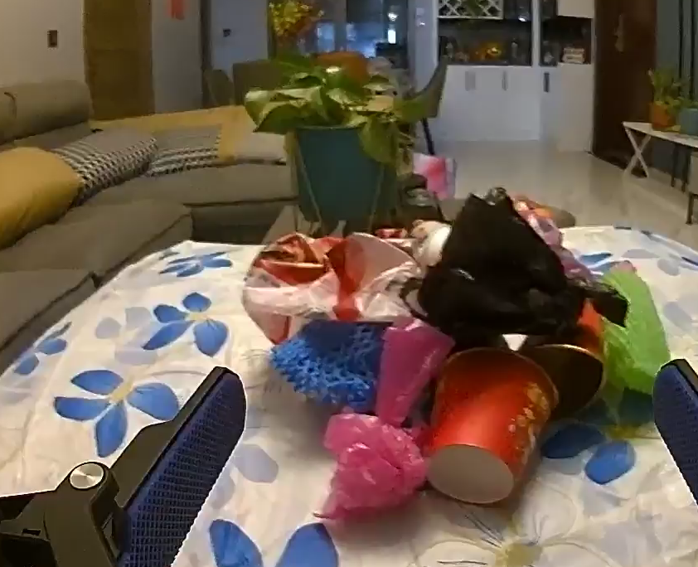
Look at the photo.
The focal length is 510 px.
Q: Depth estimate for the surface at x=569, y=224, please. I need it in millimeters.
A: 989
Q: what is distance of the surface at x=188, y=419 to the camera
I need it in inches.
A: 4
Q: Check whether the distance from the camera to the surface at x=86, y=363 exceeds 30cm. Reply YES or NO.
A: YES
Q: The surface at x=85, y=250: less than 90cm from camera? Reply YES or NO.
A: NO
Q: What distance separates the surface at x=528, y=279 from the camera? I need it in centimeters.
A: 32
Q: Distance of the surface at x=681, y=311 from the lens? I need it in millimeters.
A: 381
